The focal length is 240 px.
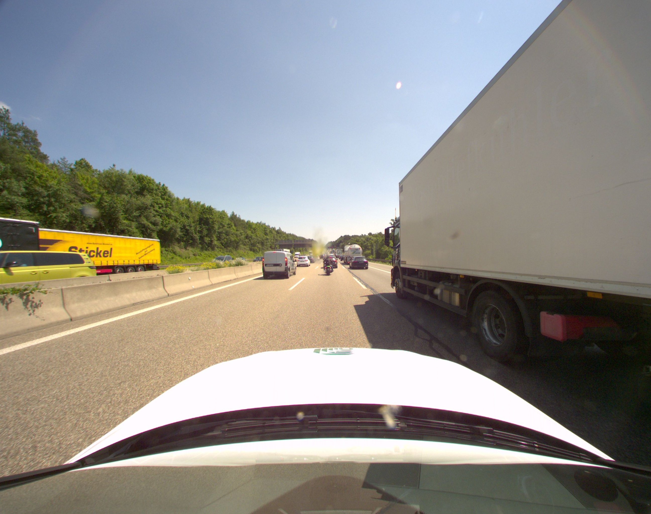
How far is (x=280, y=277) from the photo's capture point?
17566 mm

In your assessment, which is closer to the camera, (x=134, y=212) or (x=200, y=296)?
(x=200, y=296)

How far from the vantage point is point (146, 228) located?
152 ft

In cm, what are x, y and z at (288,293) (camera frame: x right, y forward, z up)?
(-172, 1008, -154)

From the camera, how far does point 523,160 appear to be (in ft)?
9.36

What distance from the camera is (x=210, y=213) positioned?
7002 cm

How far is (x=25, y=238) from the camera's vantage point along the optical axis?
13999 mm

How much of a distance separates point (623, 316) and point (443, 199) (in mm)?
2994

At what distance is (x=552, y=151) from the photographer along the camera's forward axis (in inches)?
97.7

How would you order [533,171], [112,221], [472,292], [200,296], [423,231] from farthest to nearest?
[112,221] > [200,296] > [423,231] > [472,292] > [533,171]

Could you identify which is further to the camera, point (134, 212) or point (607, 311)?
point (134, 212)

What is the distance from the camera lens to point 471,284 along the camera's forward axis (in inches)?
169

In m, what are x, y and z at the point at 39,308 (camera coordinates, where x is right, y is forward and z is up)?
(-6.53, 5.46, -1.16)

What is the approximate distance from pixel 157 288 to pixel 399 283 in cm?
891

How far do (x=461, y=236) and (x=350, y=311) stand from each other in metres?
3.42

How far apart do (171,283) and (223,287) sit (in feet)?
8.28

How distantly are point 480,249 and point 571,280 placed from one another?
4.52ft

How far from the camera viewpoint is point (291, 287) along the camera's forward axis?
1175cm

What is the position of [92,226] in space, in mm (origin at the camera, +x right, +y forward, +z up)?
(-35780, 36608, 4391)

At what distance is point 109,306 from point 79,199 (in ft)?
141

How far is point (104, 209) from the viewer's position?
3883 centimetres

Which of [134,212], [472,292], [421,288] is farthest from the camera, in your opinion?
[134,212]

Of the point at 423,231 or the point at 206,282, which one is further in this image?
the point at 206,282
